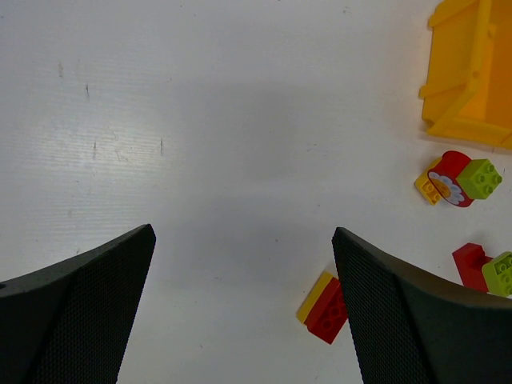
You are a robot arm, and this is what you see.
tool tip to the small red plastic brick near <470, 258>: 15.3 in
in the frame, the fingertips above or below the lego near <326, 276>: above
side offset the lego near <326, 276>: 3.4 in right
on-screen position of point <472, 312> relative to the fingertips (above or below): below
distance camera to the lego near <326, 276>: 14.3 in
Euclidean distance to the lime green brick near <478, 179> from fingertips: 11.9 in
